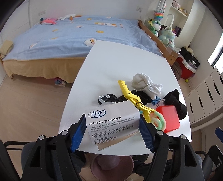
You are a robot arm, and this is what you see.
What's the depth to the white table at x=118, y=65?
Depth: 241mm.
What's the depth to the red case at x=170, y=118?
Depth: 151mm.
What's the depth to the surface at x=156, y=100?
Depth: 185mm.
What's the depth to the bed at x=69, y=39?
Depth: 401mm.
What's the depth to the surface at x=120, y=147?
Depth: 131mm.
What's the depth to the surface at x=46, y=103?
Depth: 602mm.
